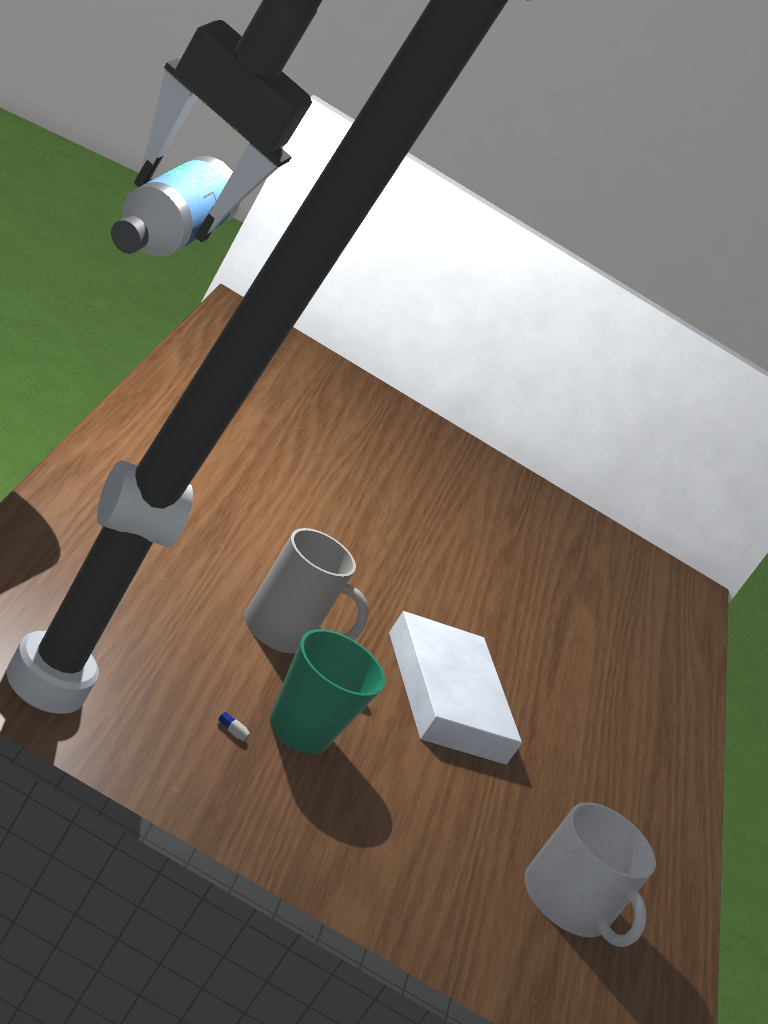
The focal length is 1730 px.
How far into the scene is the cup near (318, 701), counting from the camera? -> It's about 149 centimetres away.
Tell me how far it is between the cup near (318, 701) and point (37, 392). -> The distance is about 184 centimetres.
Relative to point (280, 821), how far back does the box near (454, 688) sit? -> The box near (454, 688) is farther by 25 centimetres.
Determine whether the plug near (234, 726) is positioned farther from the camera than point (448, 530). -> no
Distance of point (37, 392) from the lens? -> Depth: 319 centimetres.
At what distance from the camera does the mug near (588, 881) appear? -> About 149 centimetres.
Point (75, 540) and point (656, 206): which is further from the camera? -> Point (656, 206) is the more distant one.
